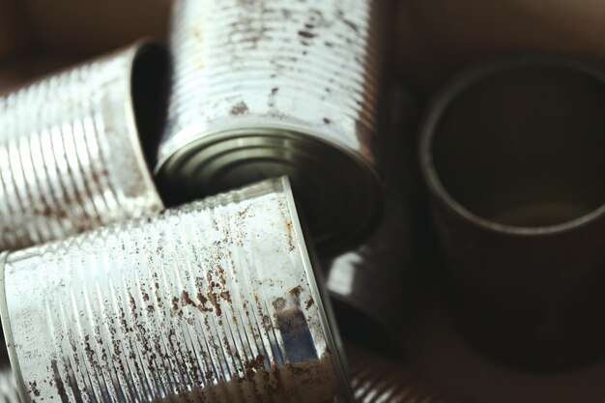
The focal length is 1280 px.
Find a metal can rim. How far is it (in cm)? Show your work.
Pixel: (132, 119)
Edge pixels: (136, 42), (158, 204)
Size in pixels = √((158 - 136)² + (204 - 42)²) = 163 px
True size ≈ 6.3 cm
Distance from the camera = focal length × true size / size in pixels = 1280 × 6.3 / 163 = 49.5 cm
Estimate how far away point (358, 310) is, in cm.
55.0
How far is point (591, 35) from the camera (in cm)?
54.1
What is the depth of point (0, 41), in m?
0.610
